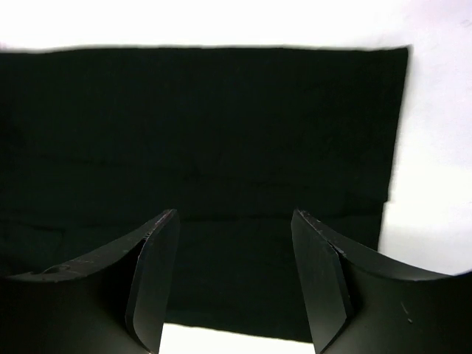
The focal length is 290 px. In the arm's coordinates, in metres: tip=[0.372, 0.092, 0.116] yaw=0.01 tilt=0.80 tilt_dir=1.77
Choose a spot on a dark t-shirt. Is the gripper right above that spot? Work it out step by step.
Dark t-shirt: pixel (221, 125)
Spot straight below the gripper: (259, 189)
Gap right in the picture ≈ -0.034 m
Gap up in the picture ≈ 0.057 m
Picture right, in the arm's axes = (cos(yaw), sin(yaw)) = (cos(0.01), sin(0.01)) = (1.000, 0.010)
Picture up, in the arm's axes = (-sin(yaw), cos(yaw)) = (-0.010, 1.000)
Move = gap right * picture right + gap up * picture up = -0.034 * (1.000, 0.010) + 0.057 * (-0.010, 1.000) = (-0.035, 0.057) m
Goal = tip + move = (0.372, 0.092) + (-0.035, 0.057) = (0.337, 0.149) m
Distance to move = sqrt((-0.035)^2 + 0.057^2) = 0.067 m
Lined up (within 0.02 m)? 0.067 >= 0.02, so no
